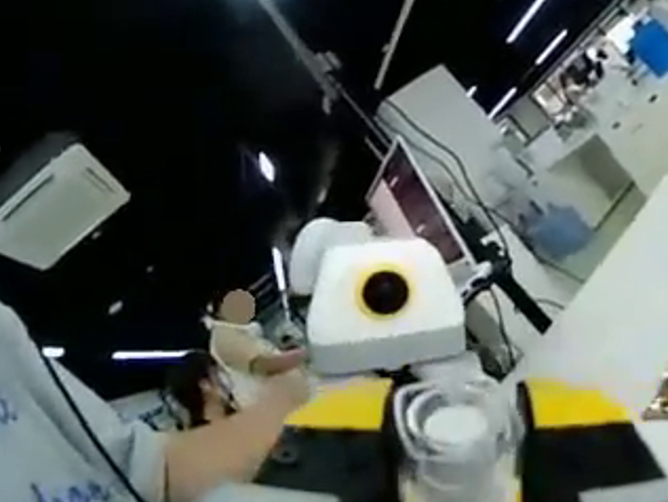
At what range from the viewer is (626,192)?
10.415 feet

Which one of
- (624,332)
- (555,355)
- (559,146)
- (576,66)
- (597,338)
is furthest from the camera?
(576,66)

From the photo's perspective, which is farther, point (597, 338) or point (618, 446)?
point (597, 338)

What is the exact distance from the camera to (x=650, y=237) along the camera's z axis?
1.738ft

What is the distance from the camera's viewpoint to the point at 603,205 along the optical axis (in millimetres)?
3228

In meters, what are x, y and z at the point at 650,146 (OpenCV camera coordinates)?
(1.955, -0.622, 2.195)

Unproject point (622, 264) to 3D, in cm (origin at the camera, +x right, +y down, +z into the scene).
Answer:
(41.1, 3.2, 54.3)

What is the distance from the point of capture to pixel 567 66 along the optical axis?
4.347 meters

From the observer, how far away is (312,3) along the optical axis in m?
2.815

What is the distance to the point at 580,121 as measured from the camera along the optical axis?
305.3cm

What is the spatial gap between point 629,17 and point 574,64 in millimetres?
955

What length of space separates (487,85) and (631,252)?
17.406 feet

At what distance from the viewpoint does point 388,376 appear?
220mm

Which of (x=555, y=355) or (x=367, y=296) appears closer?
(x=367, y=296)

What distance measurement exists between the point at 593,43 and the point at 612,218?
2.595 m

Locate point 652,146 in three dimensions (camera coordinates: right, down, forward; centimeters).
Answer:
(196.4, -62.0, 218.3)

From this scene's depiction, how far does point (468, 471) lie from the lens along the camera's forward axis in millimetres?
100

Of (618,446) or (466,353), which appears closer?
(618,446)

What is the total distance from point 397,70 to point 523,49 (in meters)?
1.795

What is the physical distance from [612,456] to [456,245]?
603 mm

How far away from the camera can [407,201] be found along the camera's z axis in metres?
0.757

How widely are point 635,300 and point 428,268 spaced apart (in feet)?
1.245

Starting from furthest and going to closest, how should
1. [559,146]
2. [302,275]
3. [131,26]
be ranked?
[559,146]
[131,26]
[302,275]
